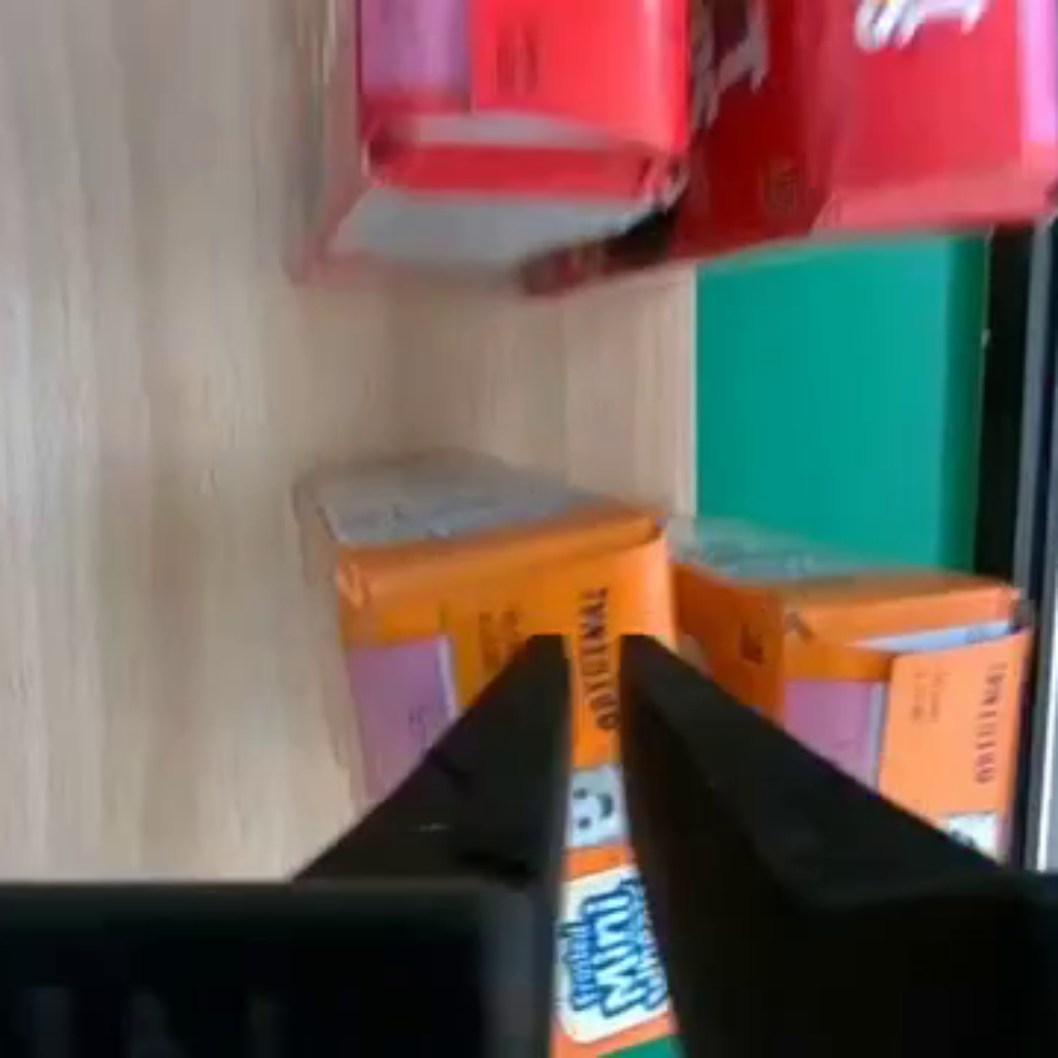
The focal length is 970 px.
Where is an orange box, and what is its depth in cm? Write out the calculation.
Position in the image: (874, 656)
Endpoints: (697, 656), (1017, 723)
Size in pixels = sqrt((1017 - 697)**2 + (723 - 656)**2) = 327 px
Real size ~ 4.5 cm
Distance = focal length * real size / size in pixels = 970 * 4.5 / 327 = 13.3 cm
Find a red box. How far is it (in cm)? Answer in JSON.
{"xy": [504, 121], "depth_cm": 10.5}
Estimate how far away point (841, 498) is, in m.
0.32
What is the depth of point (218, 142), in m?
0.21
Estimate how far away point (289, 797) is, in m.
0.24
